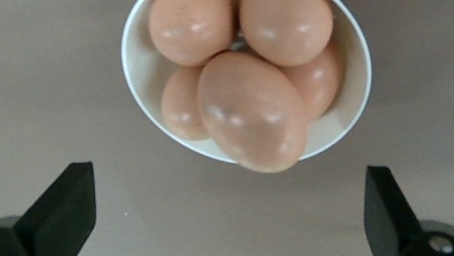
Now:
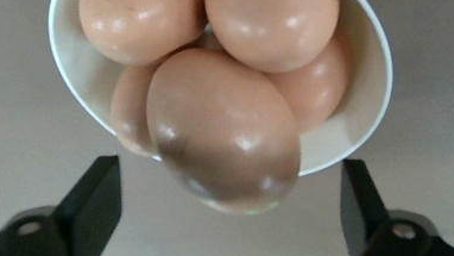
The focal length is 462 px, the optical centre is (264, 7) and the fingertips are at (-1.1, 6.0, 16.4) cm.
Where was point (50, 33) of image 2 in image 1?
[123, 44]
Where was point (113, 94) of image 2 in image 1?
[163, 94]
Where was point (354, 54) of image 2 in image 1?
[344, 62]
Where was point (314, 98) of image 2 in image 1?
[315, 90]
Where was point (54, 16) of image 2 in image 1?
[128, 30]
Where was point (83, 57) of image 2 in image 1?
[143, 65]
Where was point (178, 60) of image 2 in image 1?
[220, 58]
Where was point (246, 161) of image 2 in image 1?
[270, 129]
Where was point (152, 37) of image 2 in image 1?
[202, 43]
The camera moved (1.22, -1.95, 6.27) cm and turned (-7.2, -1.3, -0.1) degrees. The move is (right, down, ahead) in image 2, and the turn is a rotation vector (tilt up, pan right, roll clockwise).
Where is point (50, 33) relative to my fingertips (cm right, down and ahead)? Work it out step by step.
In image 1: (123, 44)
Lens distortion: small
Corrected for the turn = (123, 44) rotated by (7.2, 1.3, 0.1) degrees = (135, -14)
Disparity in x = 135 − 50 = 85 px
Pixels from centre = 135 − 264 = -129 px
Depth = (focal length × move right − pixels from centre × move ahead) ÷ disparity = (462 × 1.22 − (-129) × 6.27) ÷ 85 = (563.64 − (-808.83)) ÷ 85 = 1372.47 ÷ 85 = 16.1 cm
Right of the camera = (x − centre x) × depth ÷ focal length = (50 − 264) × 16.1 ÷ 462 = -7.5 cm
Down from the camera = (y − centre y) × depth ÷ focal length = (33 − 7) × 16.1 ÷ 462 = 0.9 cm
From the fingertips = (right, down, depth) − fingertips = (-7.5, 0.9, 16.1) − (-1.1, 6.0, 16.4) = (-6.4, -5.1, -0.3) cm
Is that point where the fingertips would close? no
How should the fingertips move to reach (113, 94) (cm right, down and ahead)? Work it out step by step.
In image 1: (163, 94)
Lens distortion: small
Corrected for the turn = (163, 94) rotated by (7.2, 1.3, 0.1) degrees = (175, 35)
Disparity in x = 175 − 113 = 62 px
Pixels from centre = 175 − 264 = -89 px
Depth = (focal length × move right − pixels from centre × move ahead) ÷ disparity = (462 × 1.22 − (-89) × 6.27) ÷ 62 = (563.64 − (-558.03)) ÷ 62 = 1121.67 ÷ 62 = 18.1 cm
Right of the camera = (x − centre x) × depth ÷ focal length = (113 − 264) × 18.1 ÷ 462 = -5.9 cm
Down from the camera = (y − centre y) × depth ÷ focal length = (94 − 7) × 18.1 ÷ 462 = 3.4 cm
From the fingertips = (right, down, depth) − fingertips = (-5.9, 3.4, 18.1) − (-1.1, 6.0, 16.4) = (-4.8, -2.6, 1.7) cm
Is that point where the fingertips would close? no
